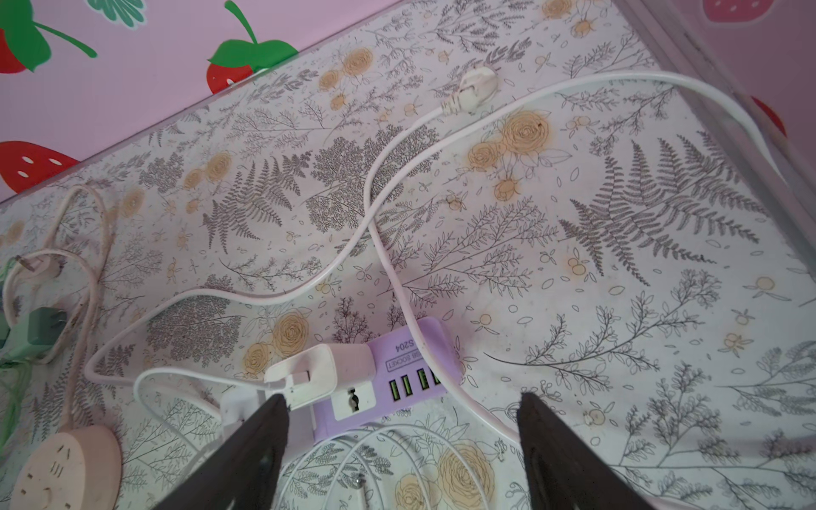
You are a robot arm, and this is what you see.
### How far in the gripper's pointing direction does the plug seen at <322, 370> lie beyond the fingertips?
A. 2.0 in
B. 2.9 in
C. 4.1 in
A

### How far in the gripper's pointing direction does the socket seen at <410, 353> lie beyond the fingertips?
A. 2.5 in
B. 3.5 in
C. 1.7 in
B

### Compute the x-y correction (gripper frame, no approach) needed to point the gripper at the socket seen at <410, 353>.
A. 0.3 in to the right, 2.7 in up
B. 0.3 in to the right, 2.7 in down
B

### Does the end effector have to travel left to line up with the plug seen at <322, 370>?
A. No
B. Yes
B

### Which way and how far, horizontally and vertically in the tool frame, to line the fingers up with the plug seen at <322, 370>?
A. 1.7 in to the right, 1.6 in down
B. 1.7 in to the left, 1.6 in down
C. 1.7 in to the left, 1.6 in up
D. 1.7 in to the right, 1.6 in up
B

